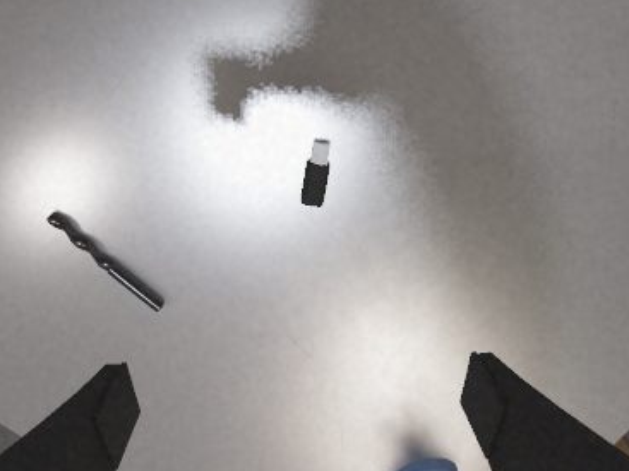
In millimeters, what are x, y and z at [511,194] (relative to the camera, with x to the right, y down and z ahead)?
(159, -33, 322)

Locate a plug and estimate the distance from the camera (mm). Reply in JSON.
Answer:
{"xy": [316, 175], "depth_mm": 297}

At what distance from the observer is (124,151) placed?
0.959 ft

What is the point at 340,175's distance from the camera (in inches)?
12.20

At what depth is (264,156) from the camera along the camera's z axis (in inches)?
11.86

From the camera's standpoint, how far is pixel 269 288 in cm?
34.3

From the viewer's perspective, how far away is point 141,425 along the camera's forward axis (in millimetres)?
403

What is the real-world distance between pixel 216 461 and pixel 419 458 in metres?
0.23

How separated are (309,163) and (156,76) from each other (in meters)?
0.12

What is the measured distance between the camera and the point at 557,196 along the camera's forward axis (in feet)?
1.06

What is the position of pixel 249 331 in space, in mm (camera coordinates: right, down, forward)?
(-55, 82, 359)

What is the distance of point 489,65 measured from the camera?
0.926 feet

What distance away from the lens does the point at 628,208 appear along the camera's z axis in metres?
0.33
